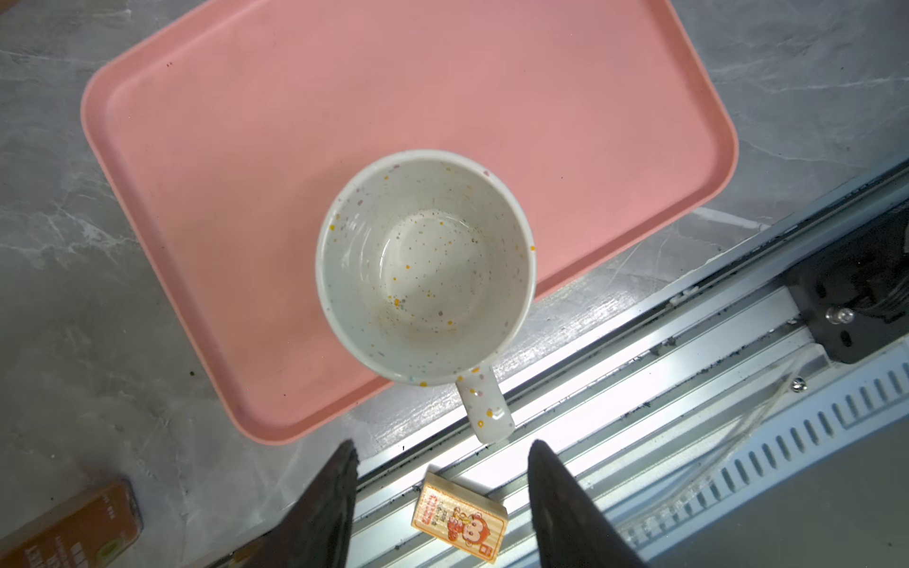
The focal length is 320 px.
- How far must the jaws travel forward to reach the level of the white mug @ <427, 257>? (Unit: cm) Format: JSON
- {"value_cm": 13.6}
